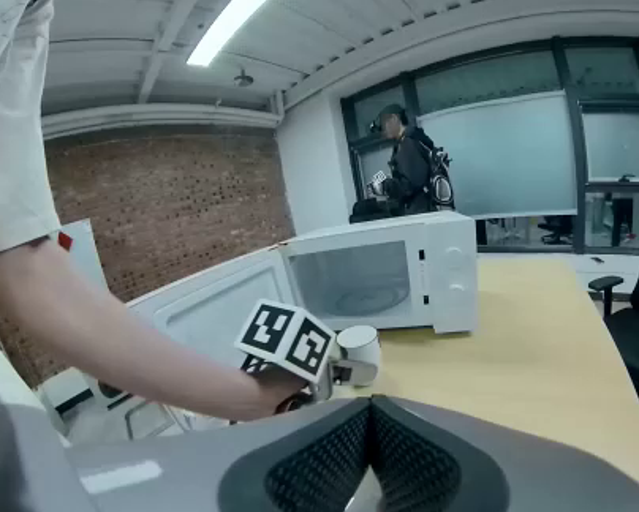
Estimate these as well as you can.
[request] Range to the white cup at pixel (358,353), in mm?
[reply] Maybe 359 mm.
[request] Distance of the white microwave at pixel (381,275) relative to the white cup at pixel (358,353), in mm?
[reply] ~444 mm
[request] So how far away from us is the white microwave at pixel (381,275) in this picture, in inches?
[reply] The camera is 30.2 in from the white microwave at pixel (381,275).
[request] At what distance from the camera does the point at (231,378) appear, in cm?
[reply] I'd say 22.7 cm.
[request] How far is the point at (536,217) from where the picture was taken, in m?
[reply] The camera is 1.800 m from the point at (536,217).
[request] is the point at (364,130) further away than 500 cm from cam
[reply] nope
